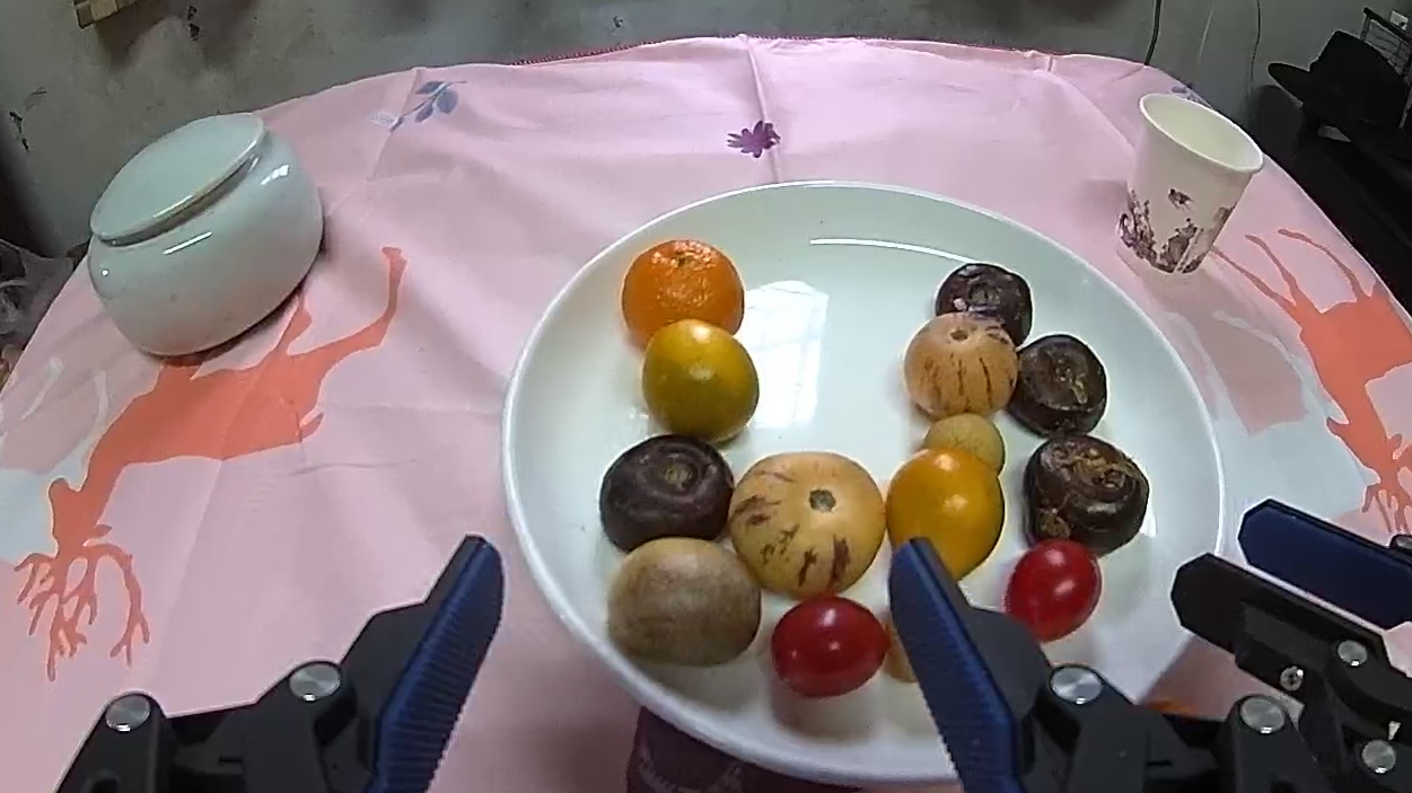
Q: Suppose the arm on whichever side of the frame is closer handles the paper cup. Is that the left-side arm?
A. no
B. yes
A: A
Q: If an ultrasonic sensor beside the lens pinged both, which echo would return first: the paper cup or the red cherry tomato at x=827, y=644?
A. the red cherry tomato
B. the paper cup
A: A
Q: On a slide of this picture viewed from its reverse side, which way from the tan round fruit at x=808, y=522 is the paper cup, left or right?
A. right
B. left
A: B
